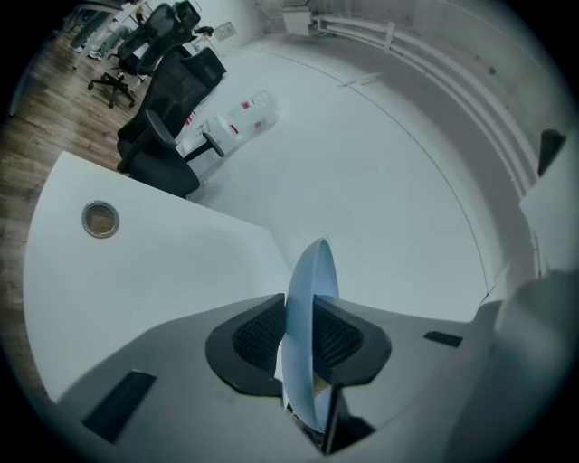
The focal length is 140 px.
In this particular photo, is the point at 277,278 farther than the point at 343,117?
No

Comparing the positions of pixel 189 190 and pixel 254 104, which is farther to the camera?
pixel 254 104

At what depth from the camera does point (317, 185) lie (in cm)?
90.2

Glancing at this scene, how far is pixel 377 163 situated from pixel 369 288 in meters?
0.858

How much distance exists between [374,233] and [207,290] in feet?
2.889

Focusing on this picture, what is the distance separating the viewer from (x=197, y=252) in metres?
0.278

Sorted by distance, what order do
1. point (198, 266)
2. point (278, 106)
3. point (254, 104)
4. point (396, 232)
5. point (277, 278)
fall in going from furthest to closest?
point (278, 106) → point (254, 104) → point (396, 232) → point (277, 278) → point (198, 266)

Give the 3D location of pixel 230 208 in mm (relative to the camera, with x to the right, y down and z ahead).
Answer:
(-496, -168, 1027)

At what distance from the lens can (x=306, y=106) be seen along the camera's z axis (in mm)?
1024

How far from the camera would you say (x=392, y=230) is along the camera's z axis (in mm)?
761

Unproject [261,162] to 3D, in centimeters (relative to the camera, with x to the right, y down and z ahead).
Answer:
(-24.7, -54.3, 102.5)

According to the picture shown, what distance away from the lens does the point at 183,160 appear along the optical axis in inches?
31.44

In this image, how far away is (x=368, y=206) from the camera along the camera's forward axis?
2.662 feet

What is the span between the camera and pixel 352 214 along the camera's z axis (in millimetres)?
828

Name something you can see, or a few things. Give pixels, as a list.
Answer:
- plate [304,312]

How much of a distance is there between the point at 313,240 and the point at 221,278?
0.638 m

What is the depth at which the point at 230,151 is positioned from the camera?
43.42 inches

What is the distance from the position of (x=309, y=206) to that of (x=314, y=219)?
91mm
